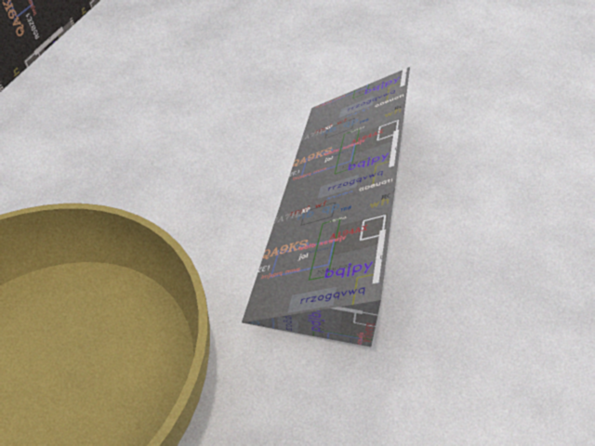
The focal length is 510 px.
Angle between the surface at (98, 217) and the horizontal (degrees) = 87
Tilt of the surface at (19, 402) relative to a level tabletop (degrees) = 0
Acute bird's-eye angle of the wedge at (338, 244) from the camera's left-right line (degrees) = 78
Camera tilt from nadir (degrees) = 41
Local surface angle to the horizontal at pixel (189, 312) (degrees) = 68
